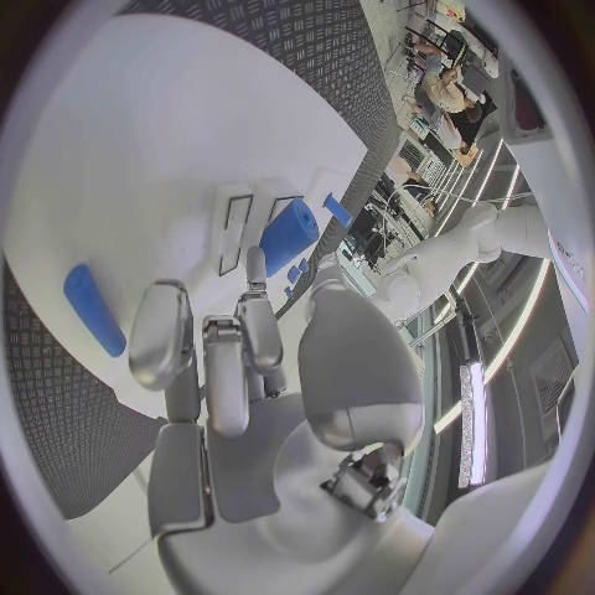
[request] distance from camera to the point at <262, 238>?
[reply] Roughly 4.9 inches.
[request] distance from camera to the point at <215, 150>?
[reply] Roughly 2.7 inches.
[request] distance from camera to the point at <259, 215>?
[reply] Roughly 4.4 inches.
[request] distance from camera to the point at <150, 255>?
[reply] Roughly 2.8 inches.
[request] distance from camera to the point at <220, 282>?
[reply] Roughly 5.7 inches.
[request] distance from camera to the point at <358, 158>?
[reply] Roughly 8.9 inches.
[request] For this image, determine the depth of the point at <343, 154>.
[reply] 7.0 inches or so.
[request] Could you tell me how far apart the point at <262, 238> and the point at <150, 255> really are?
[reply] My estimate is 3.1 inches.
